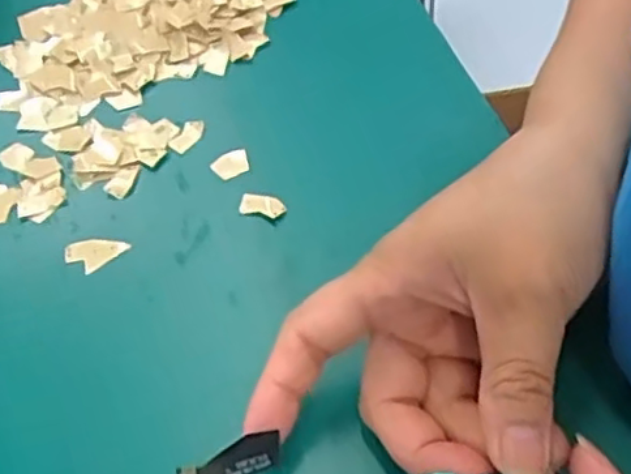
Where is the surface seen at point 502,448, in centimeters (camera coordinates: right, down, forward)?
(5.4, 6.1, 23.7)

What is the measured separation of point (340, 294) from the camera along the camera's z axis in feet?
0.865

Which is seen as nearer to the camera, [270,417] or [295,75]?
[270,417]

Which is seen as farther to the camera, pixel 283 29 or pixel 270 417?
pixel 283 29

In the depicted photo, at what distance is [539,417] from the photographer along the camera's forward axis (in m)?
0.241

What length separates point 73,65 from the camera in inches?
15.79

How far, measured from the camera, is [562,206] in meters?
0.244

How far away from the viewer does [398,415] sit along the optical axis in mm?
265

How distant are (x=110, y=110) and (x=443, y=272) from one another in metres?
0.208

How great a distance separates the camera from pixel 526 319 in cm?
24.1

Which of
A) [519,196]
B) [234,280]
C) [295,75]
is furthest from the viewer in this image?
[295,75]

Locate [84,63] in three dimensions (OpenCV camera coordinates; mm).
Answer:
(-118, -88, 403)

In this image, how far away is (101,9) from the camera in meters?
0.425

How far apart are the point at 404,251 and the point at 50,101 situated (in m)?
0.219

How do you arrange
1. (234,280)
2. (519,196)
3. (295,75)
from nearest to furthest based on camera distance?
1. (519,196)
2. (234,280)
3. (295,75)

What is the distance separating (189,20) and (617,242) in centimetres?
25.7

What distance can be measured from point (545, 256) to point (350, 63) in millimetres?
204

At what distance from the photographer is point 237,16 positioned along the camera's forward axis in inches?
16.69

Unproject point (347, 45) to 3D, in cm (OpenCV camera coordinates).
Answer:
(1.7, -10.1, 41.8)

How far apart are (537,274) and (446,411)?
6.0 centimetres

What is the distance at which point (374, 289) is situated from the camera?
0.848 ft

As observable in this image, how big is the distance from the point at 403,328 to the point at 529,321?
0.149ft
